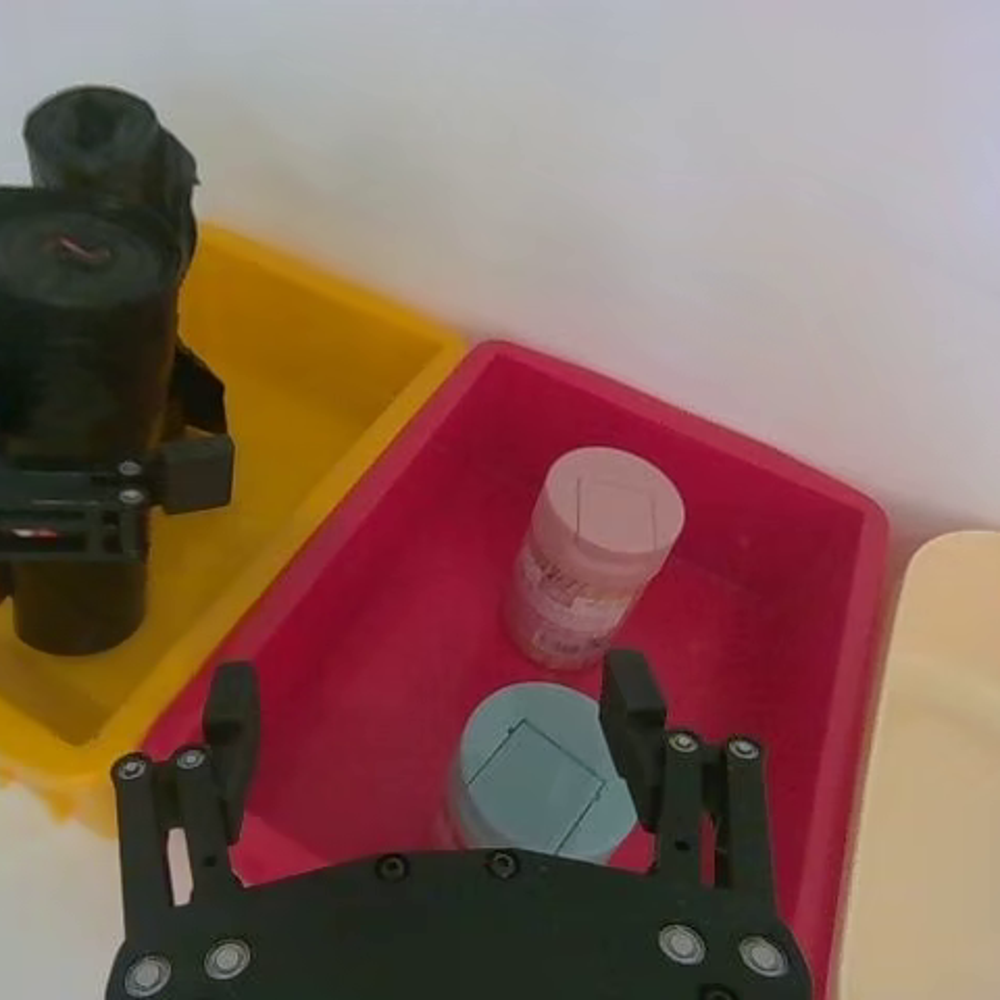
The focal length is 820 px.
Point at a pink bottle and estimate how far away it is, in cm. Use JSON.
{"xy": [592, 551], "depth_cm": 27.6}
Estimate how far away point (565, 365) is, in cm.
36.0
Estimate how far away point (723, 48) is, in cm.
26.9
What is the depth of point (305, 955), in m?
0.100
